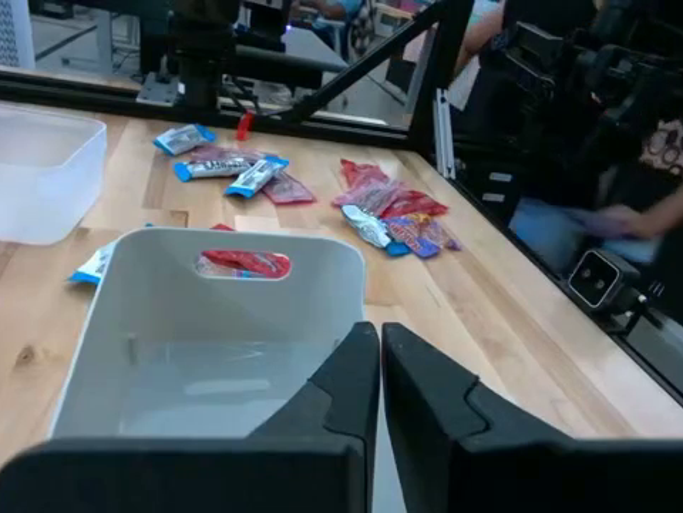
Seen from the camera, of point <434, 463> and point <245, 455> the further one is point <434, 463>.
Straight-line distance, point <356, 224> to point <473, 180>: 43 cm.
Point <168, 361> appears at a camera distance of 28 cm.
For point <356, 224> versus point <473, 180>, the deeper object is point <473, 180>.
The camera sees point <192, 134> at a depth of 59 cm.
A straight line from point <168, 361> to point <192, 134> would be 39 cm long.
